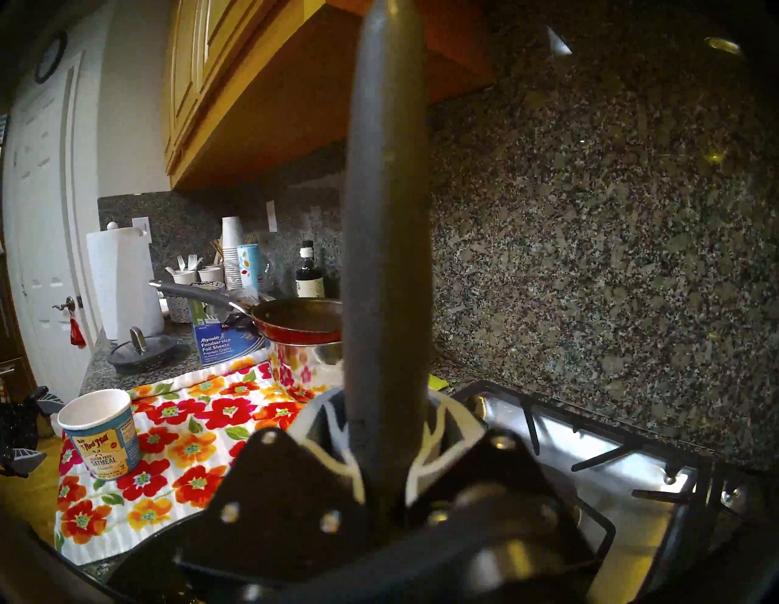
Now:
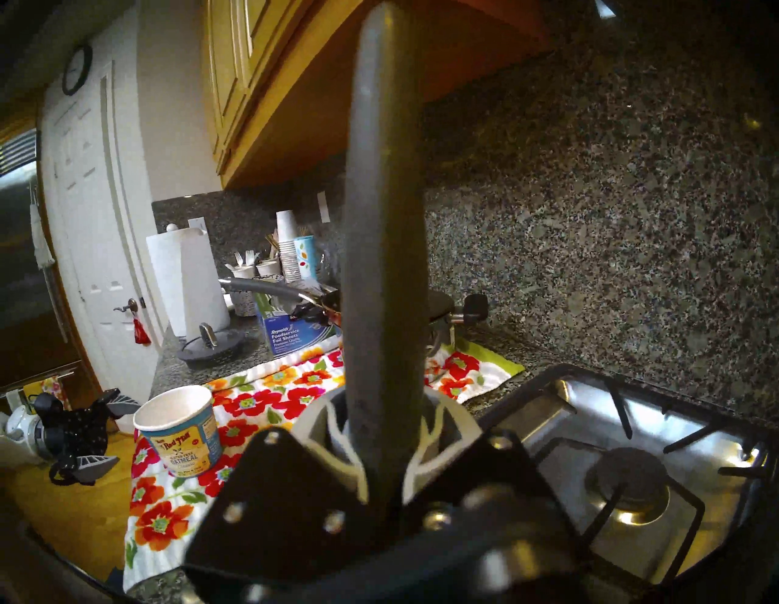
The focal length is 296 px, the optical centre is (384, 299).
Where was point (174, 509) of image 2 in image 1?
[95, 508]
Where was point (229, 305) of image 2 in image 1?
[165, 310]
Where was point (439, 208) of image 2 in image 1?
hidden
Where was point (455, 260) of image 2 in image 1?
hidden
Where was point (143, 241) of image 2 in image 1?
[84, 238]
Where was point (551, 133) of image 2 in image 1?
[482, 164]
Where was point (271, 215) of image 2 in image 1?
[218, 220]
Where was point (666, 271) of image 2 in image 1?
[581, 297]
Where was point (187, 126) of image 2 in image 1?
[143, 123]
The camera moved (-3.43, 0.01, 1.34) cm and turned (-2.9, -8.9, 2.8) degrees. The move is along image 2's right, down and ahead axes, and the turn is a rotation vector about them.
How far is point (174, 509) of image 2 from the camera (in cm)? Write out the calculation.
Same point in image 1: (95, 508)
Lens distortion: too large to triangulate
Depth by eye ≈ 26.2 cm
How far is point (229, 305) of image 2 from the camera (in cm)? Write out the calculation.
Same point in image 1: (165, 310)
Lens distortion: too large to triangulate
Depth by eye ≈ 99.9 cm
